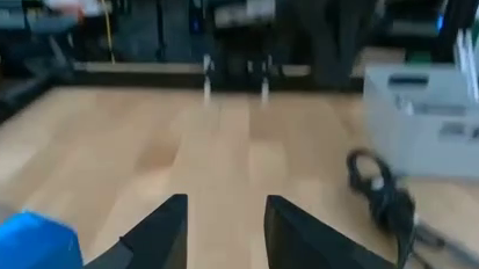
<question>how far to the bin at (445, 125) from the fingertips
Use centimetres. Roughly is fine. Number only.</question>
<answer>39</answer>
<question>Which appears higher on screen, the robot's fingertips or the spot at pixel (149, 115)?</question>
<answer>the spot at pixel (149, 115)</answer>
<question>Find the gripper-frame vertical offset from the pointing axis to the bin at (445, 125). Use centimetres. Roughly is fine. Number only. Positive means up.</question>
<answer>-6</answer>
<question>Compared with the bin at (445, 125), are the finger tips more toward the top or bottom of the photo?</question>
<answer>bottom</answer>
